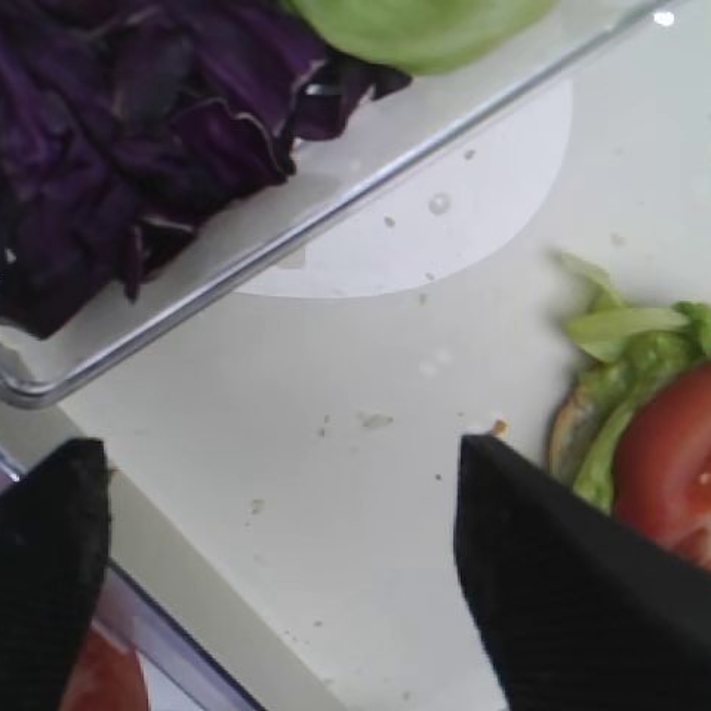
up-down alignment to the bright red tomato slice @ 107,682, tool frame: 3.5 inches down
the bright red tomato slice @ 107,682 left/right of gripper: left
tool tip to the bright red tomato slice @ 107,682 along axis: 1.7 inches
